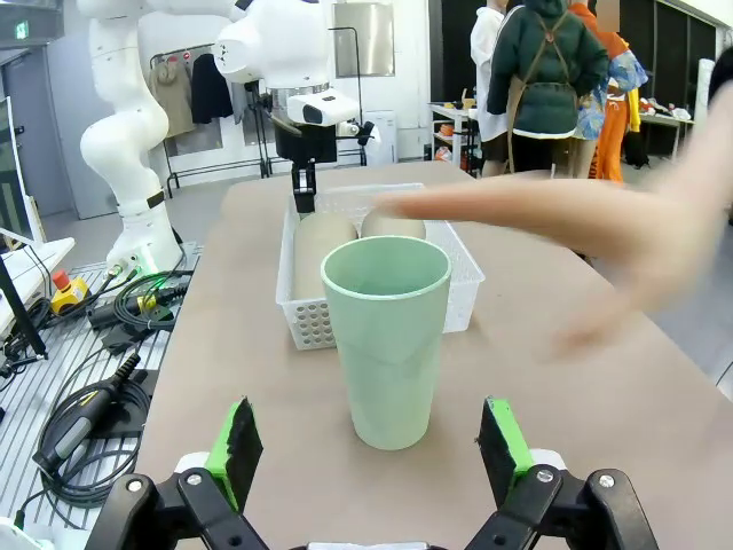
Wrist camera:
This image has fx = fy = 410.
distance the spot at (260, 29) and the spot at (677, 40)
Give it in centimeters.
624.4

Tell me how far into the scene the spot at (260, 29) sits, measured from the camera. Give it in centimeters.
44.3

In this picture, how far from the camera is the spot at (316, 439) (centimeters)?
34.4

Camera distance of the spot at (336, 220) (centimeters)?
50.7

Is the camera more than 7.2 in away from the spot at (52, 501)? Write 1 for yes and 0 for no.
1

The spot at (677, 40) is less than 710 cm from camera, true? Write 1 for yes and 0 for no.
1

